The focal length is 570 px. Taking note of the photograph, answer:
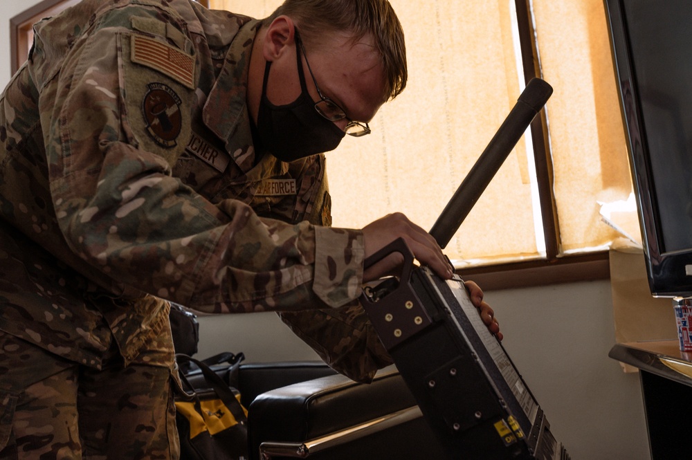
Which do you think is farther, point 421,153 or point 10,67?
point 10,67

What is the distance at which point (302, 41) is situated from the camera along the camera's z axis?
0.87 meters

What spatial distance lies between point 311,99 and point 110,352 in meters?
0.48

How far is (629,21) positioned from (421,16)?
0.90 metres

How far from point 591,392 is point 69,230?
4.68 ft

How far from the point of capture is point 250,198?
39.0 inches

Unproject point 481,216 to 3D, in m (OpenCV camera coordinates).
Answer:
(0.41, -0.04, 1.75)

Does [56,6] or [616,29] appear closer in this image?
[616,29]

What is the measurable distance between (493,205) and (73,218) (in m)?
1.38

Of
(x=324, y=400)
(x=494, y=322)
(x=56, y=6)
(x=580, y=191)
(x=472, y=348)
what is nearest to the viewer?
(x=472, y=348)

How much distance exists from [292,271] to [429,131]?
1346 mm

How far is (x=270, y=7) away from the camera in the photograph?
2.18 metres

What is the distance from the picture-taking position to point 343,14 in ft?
2.81

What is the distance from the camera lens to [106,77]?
0.59 metres

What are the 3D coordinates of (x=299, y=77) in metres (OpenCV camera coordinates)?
(-0.07, -0.23, 0.87)

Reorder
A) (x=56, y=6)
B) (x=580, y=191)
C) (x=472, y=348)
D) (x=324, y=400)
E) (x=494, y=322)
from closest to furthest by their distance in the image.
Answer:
(x=472, y=348) < (x=494, y=322) < (x=324, y=400) < (x=580, y=191) < (x=56, y=6)

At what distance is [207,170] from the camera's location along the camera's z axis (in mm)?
871

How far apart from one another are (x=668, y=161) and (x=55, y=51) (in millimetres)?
994

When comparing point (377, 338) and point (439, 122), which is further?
point (439, 122)

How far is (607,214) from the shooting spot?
5.14 feet

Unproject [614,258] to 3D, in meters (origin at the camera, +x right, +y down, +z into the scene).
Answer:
(0.72, 0.08, 1.53)

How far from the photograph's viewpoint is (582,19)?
1644 millimetres

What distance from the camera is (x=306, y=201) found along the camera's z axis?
1083mm
